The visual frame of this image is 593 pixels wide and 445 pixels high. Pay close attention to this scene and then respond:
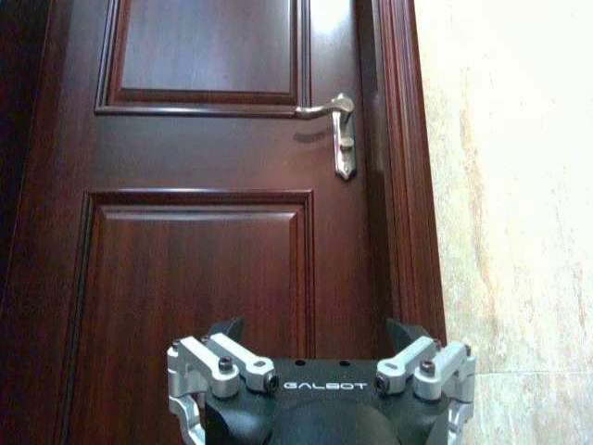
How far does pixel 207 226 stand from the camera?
0.57 metres

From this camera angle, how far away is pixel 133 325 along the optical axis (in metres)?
0.53

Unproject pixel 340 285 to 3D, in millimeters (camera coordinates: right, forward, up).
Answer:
(74, 563, -86)

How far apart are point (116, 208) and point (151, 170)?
8.2cm

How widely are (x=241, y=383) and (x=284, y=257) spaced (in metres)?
0.43

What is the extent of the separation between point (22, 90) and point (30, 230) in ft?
0.64

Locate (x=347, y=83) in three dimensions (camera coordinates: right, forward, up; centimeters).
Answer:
(10.1, 64.9, 22.4)

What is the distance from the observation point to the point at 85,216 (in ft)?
1.82

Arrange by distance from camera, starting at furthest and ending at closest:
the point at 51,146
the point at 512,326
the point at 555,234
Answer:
the point at 51,146 > the point at 555,234 > the point at 512,326

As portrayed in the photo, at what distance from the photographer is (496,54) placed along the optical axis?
1.889 ft

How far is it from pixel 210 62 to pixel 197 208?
0.794 feet

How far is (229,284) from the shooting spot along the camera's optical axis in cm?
55.2

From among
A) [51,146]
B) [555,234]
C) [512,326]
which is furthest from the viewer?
[51,146]

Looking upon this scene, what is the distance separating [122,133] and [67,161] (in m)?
0.11

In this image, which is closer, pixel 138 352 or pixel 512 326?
pixel 512 326

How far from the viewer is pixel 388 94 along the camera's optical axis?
1.769ft

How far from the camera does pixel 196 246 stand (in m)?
0.56

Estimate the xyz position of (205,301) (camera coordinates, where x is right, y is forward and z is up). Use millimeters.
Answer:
(-173, 544, -106)

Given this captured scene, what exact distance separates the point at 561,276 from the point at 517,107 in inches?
9.28

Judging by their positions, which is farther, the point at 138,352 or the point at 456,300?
the point at 138,352

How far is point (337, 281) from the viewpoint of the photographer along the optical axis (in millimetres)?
564

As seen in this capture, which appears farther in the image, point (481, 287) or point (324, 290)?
point (324, 290)

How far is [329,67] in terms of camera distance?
654 mm
